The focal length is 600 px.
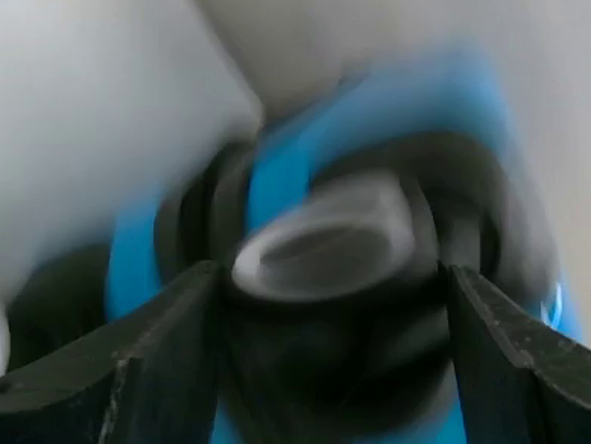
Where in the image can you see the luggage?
(461,128)

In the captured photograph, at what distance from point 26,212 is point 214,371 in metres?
0.226

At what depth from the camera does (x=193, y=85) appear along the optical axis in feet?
1.666

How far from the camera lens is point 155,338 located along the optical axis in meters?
0.098

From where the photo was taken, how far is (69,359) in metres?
0.092

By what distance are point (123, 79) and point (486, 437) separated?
1.247ft

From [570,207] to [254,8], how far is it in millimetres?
440

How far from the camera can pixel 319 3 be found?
0.580 meters

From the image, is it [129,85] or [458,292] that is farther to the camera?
[129,85]

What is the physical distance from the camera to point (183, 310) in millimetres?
112

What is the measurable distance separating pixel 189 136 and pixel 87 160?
4.86 inches

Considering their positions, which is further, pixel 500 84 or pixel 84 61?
pixel 500 84

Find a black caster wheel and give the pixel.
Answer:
[333,342]

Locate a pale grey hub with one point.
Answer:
[325,242]

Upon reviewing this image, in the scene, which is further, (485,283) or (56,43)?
(56,43)

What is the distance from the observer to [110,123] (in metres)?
0.395

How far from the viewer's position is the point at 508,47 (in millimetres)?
576

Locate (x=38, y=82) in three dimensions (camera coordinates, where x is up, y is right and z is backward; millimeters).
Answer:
(78, -143, -351)

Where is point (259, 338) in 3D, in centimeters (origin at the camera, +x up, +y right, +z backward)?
(-2.7, -0.8, -14.0)

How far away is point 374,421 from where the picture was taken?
0.144 m
